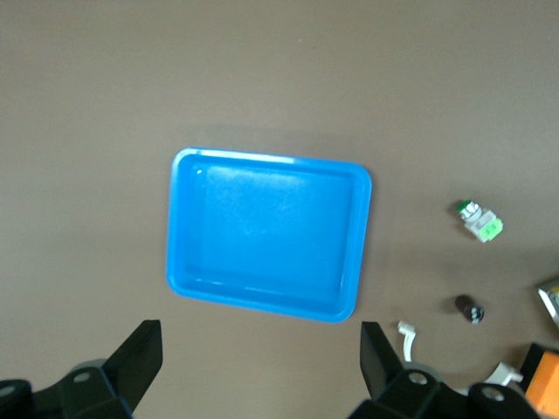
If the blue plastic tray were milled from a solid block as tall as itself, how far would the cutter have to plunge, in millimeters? 27mm
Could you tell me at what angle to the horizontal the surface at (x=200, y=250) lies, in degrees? 1 degree
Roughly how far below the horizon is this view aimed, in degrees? 78 degrees
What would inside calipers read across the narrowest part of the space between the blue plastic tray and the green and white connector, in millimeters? 129mm
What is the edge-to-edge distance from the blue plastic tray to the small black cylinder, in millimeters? 157mm
